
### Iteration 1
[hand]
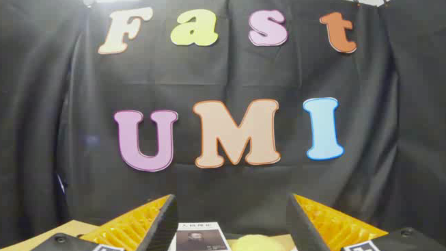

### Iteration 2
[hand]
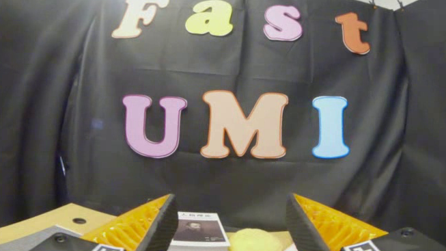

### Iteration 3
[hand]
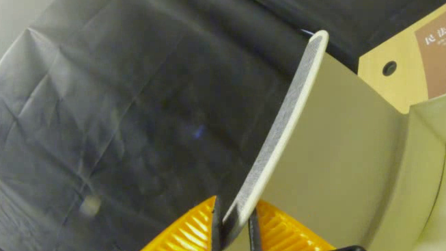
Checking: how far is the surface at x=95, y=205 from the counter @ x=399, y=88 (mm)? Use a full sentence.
The vector from the surface at x=95, y=205 to the counter @ x=399, y=88 has a length of 1009 mm.
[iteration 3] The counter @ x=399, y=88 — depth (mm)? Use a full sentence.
Along the camera's viewing axis, the counter @ x=399, y=88 is 454 mm out.
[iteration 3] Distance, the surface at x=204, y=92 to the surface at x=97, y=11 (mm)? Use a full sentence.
The surface at x=97, y=11 lies at a distance from the surface at x=204, y=92 of about 680 mm.
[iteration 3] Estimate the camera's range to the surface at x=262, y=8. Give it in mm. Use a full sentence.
Relative to the camera, the surface at x=262, y=8 sits at a depth of 816 mm.
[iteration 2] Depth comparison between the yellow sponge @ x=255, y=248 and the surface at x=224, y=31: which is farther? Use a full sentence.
Of the yellow sponge @ x=255, y=248 and the surface at x=224, y=31, the more remote from the camera is the surface at x=224, y=31.
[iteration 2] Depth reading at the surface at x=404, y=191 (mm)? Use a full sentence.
The distance between the lens and the surface at x=404, y=191 is 758 mm.
